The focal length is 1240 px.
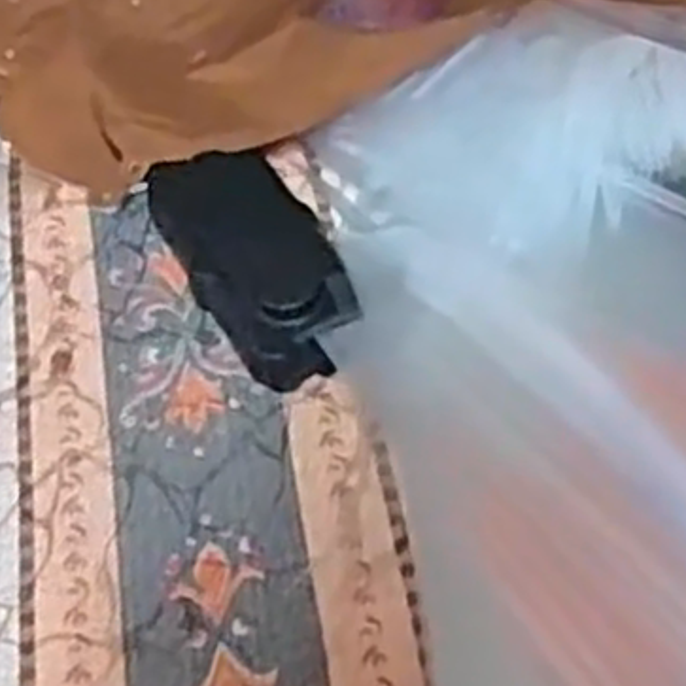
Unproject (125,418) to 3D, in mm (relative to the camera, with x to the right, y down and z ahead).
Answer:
(-78, 26, 456)

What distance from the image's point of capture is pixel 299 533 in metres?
0.42

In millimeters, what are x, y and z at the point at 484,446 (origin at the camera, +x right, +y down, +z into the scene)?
(46, 33, 405)

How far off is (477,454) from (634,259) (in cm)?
9.4

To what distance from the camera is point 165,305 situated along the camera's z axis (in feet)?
1.57

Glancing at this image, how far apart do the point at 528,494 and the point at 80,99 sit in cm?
26.9

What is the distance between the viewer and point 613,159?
45.5 cm

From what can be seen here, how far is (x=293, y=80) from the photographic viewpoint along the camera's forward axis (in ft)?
1.63

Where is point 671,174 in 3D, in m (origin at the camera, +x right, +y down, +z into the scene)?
(0.122, -0.062, 0.452)

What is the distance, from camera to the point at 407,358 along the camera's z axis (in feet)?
1.41

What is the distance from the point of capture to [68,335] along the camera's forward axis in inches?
18.86

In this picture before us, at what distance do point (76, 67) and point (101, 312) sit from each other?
0.13m

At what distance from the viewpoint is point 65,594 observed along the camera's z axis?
42.2cm

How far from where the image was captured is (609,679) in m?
0.36

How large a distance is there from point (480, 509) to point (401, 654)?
5.0 cm

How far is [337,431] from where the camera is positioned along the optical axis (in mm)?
440

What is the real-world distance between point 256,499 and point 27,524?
7.9 centimetres
